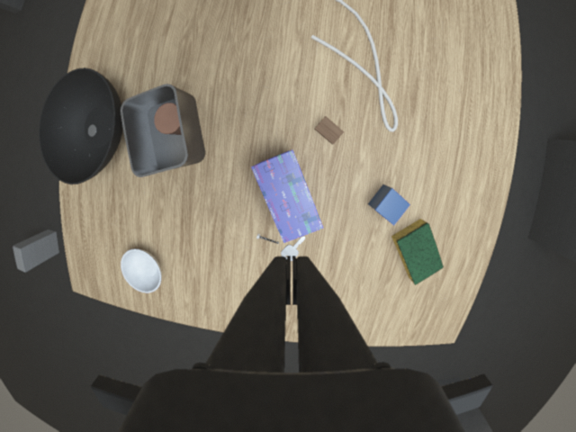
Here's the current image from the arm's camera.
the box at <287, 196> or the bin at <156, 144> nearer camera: the box
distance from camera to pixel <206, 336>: 1.457m
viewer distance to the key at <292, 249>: 0.455m
